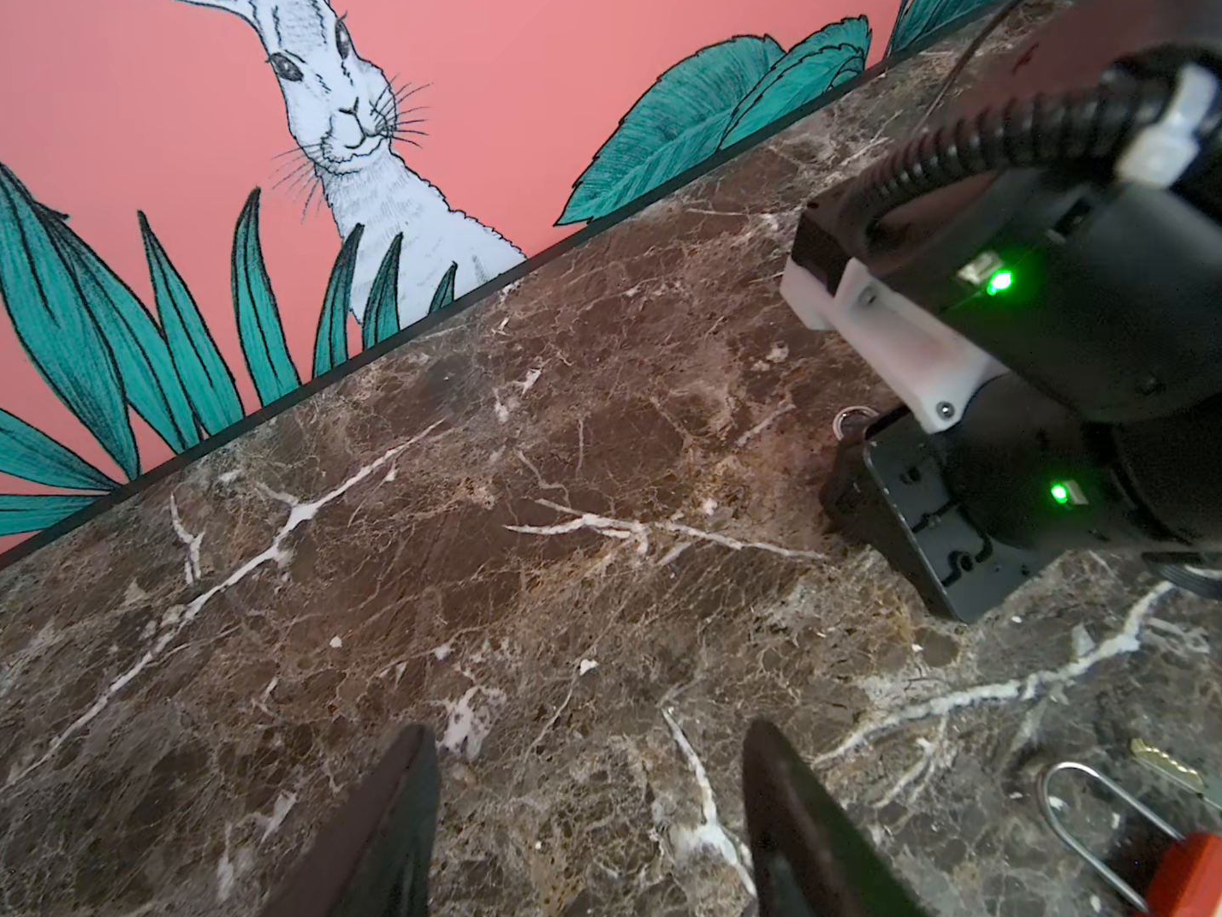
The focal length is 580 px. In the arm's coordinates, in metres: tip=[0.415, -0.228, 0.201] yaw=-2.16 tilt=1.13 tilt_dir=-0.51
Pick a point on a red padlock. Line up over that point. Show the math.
Red padlock: pixel (1212, 893)
Where the gripper would land: (651, 842)
Offset right in the picture: about 0.185 m
Offset up in the picture: about -0.017 m
Picture right, in the arm's axes = (cos(yaw), sin(yaw)) = (cos(-2.16), sin(-2.16)) = (-0.556, -0.831)
Picture up, in the arm's axes = (-sin(yaw), cos(yaw)) = (0.831, -0.556)
Move = offset right * picture right + offset up * picture up = 0.185 * (-0.556, -0.831) + (-0.017) * (0.831, -0.556) = (-0.117, -0.144) m
Goal = tip + move = (0.415, -0.228) + (-0.117, -0.144) = (0.298, -0.372) m
Length of the move = sqrt((-0.117)^2 + (-0.144)^2) = 0.186 m
Lined up before the move (within 0.02 m)? 0.186 >= 0.02, so no
